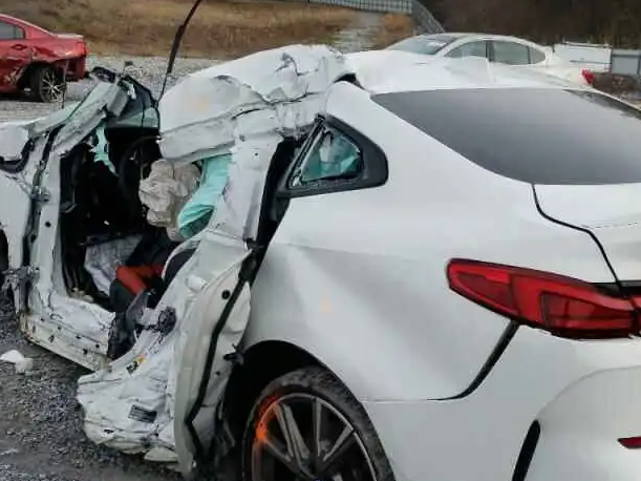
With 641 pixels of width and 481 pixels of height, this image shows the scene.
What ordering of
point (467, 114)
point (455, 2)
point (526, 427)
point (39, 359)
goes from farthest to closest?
point (455, 2)
point (39, 359)
point (467, 114)
point (526, 427)

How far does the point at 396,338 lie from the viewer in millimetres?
2563

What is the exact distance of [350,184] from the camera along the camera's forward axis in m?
2.94

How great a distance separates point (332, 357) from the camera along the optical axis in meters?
2.72

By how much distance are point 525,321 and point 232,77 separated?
69.7 inches

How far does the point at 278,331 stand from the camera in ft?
9.68

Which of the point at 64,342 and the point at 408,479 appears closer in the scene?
the point at 408,479

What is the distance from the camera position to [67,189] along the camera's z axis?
498 centimetres

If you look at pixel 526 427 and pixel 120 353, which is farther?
pixel 120 353

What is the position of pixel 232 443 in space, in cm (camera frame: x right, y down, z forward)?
(-30, 70, 333)

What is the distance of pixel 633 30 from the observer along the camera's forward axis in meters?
51.0

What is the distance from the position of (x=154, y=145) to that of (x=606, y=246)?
3.50 m

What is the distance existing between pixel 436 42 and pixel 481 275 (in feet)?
51.7

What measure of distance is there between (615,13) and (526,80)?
51484 millimetres

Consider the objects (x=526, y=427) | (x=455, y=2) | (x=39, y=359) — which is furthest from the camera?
(x=455, y=2)

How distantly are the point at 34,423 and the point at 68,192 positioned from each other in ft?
4.08

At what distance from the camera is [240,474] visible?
3315mm

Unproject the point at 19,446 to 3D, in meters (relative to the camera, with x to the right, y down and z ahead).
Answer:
(-1.22, 0.85, 4.05)

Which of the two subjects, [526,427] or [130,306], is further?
[130,306]

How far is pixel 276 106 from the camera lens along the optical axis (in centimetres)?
341

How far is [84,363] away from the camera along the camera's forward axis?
15.0 feet

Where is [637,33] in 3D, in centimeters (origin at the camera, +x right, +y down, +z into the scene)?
(1681, -1100, 5091)

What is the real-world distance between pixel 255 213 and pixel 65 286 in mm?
2200
